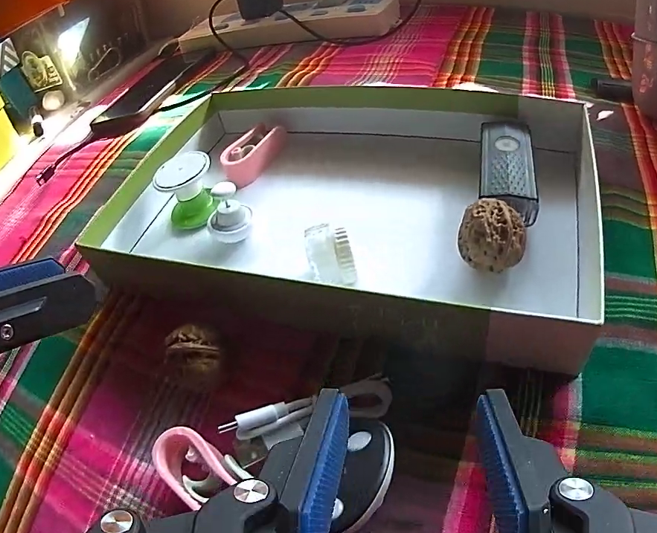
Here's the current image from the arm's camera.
Comparing the surface at (449, 227) and the surface at (377, 369), the more distant object is the surface at (449, 227).
Of the surface at (220, 13) and the surface at (168, 268), the more remote from the camera is the surface at (220, 13).
Looking through the camera, the surface at (628, 204) is about 20.0 centimetres away.
The actual distance between the surface at (614, 273) and the surface at (547, 227) is close to 3.9 centimetres.
From the surface at (377, 369) to the surface at (168, 268) it is 9.8 centimetres.
The surface at (614, 273) has a depth from the camera of 17.7 centimetres.
The distance from the camera to the surface at (547, 227) is 20.0 centimetres.
